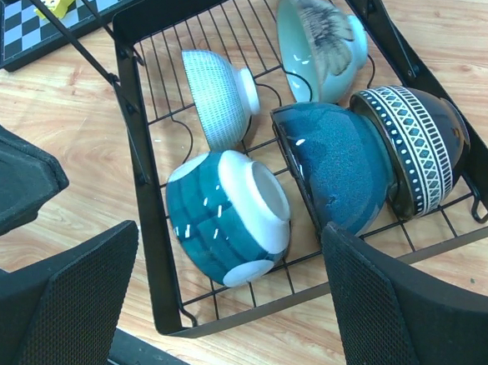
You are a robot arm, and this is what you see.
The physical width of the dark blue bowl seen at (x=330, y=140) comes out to 6.8cm.
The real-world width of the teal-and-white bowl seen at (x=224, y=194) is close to 9.0cm.
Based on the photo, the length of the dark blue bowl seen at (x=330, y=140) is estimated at 10.0cm.
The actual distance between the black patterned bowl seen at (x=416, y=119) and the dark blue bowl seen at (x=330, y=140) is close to 5.9cm.
